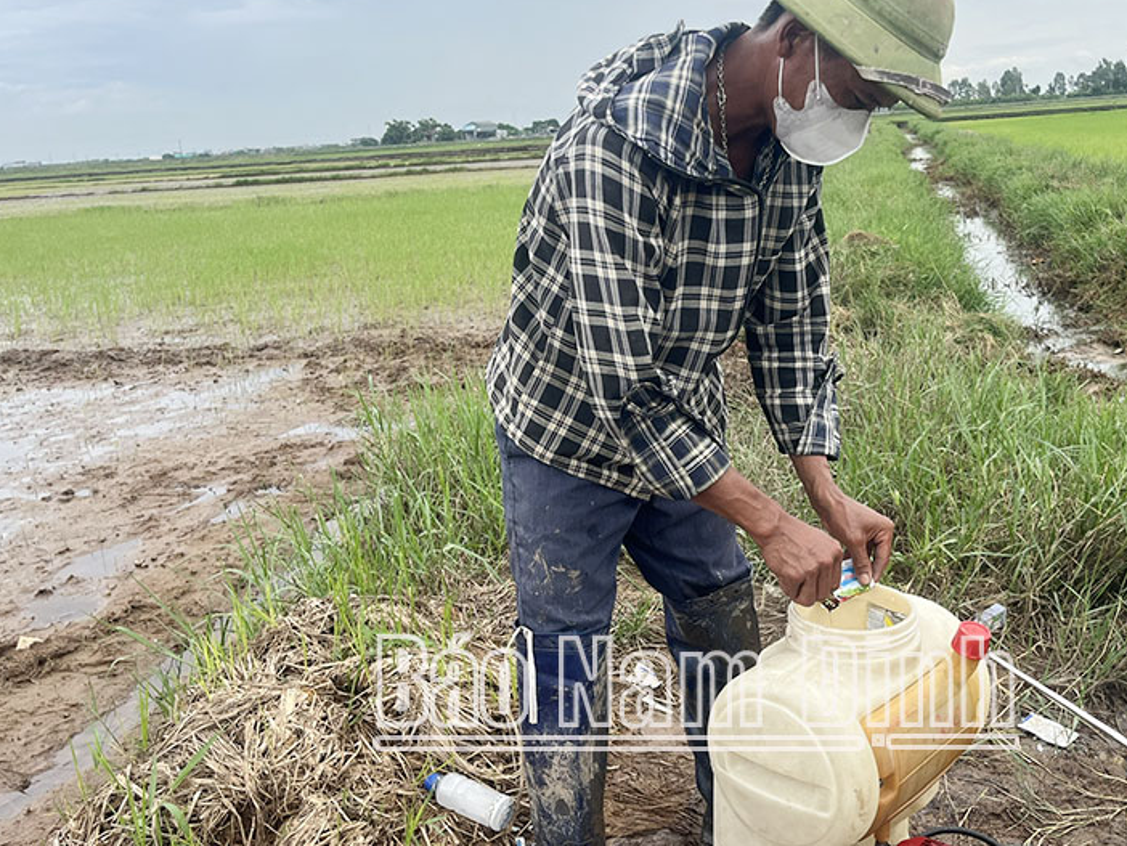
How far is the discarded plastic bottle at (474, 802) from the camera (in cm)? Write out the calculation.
Endpoints: (425, 778), (512, 819)
Actual size ≈ 17.5 cm
Size in the image = √((512 - 425)² + (819 - 778)²) = 96 px
Focal length ≈ 980 px
Depth = focal length × actual size / size in the image = 980 × 17.5 / 96 = 178.6 cm
